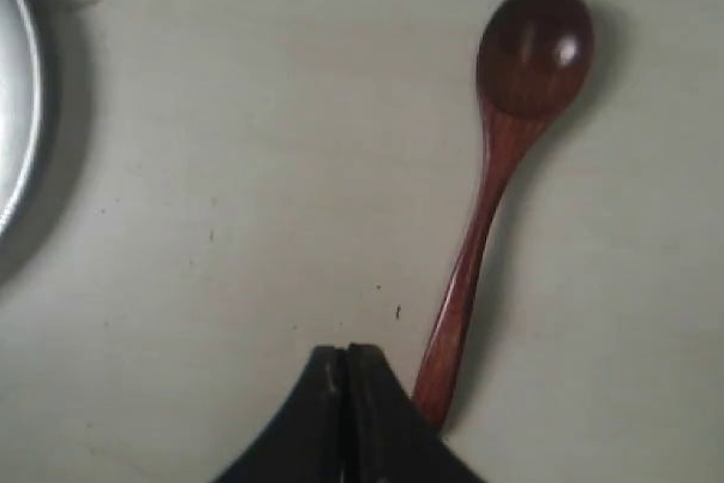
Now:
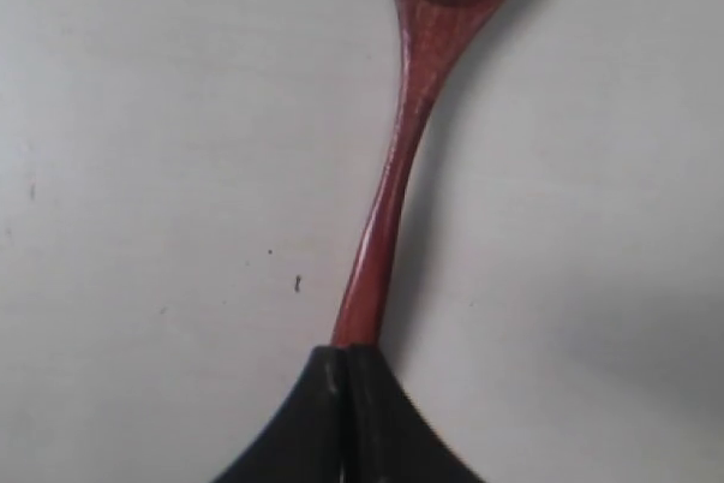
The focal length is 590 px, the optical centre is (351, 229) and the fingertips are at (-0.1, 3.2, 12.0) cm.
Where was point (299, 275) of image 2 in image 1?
[399, 305]
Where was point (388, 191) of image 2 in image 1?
[471, 245]
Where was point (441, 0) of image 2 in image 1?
[513, 113]
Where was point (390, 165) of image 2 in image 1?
[473, 226]
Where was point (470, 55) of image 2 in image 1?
[536, 153]
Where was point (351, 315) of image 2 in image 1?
[439, 338]
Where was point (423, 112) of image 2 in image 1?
[499, 188]
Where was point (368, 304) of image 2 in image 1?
[452, 333]
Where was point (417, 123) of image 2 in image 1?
[496, 197]
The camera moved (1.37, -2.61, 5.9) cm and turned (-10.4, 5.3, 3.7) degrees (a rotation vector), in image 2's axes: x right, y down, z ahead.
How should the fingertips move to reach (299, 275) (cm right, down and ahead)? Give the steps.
Same point in image 1: (399, 305)
Lens distortion: small
Corrected for the turn = (399, 305) rotated by (10.4, -5.3, -3.7) degrees = (345, 196)
Parallax in y = 196 − 275 = -79 px
Pixels from centre = 196 − 229 = -33 px
Depth = (focal length × move down − pixels from centre × move ahead) ÷ parallax = (590 × (-2.61) − (-33) × 5.9) ÷ (-79) = (-1539.9 − (-194.7)) ÷ (-79) = -1345.2 ÷ (-79) = 17.0 cm
Right of the camera = (x − centre x) × depth ÷ focal length = (299 − 351) × 17.0 ÷ 590 = -1.5 cm
Down from the camera = (y − centre y) × depth ÷ focal length = (275 − 229) × 17.0 ÷ 590 = 1.3 cm
Offset = (right, down, depth) − fingertips = (-1.5, 1.3, 17.0) − (-0.1, 3.2, 12.0) = (-1.4, -1.9, 5.0) cm
If I closed now, would that point be between the fingertips? no
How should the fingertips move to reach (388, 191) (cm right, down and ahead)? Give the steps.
Same point in image 1: (471, 245)
Lens distortion: small
Corrected for the turn = (471, 245) rotated by (10.4, -5.3, -3.7) degrees = (413, 132)
Parallax in y = 132 − 191 = -59 px
Pixels from centre = 132 − 229 = -97 px
Depth = (focal length × move down − pixels from centre × move ahead) ÷ parallax = (590 × (-2.61) − (-97) × 5.9) ÷ (-59) = (-1539.9 − (-572.3)) ÷ (-59) = -967.6 ÷ (-59) = 16.4 cm
Right of the camera = (x − centre x) × depth ÷ focal length = (388 − 351) × 16.4 ÷ 590 = 1.0 cm
Down from the camera = (y − centre y) × depth ÷ focal length = (191 − 229) × 16.4 ÷ 590 = -1.1 cm
Offset = (right, down, depth) − fingertips = (1.0, -1.1, 16.4) − (-0.1, 3.2, 12.0) = (1.1, -4.3, 4.4) cm
If I closed now, would that point be between the fingertips? no
